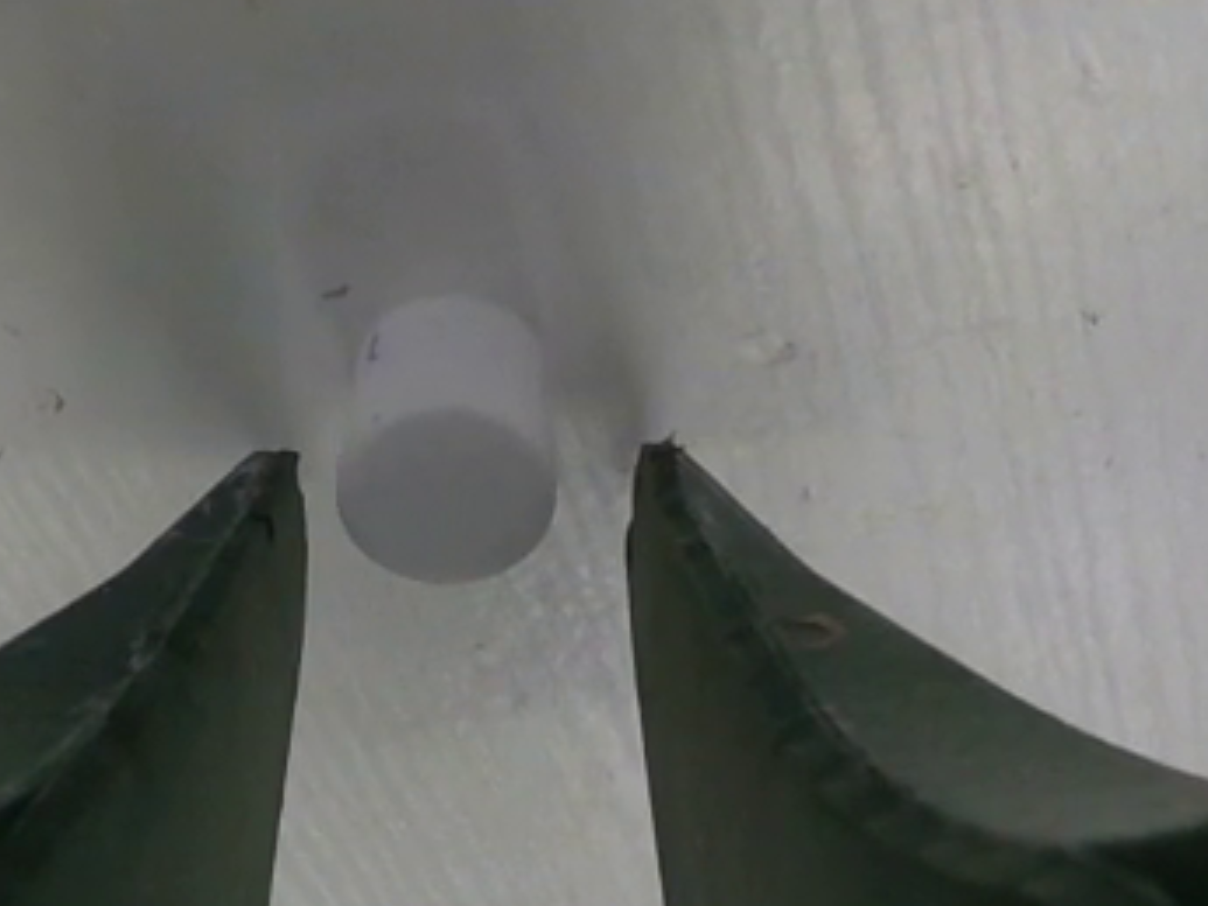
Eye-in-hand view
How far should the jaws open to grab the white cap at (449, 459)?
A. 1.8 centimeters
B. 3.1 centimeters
A
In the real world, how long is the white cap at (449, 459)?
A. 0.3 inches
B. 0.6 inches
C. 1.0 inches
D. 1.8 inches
C
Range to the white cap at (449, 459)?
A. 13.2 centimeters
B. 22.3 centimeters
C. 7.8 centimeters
A
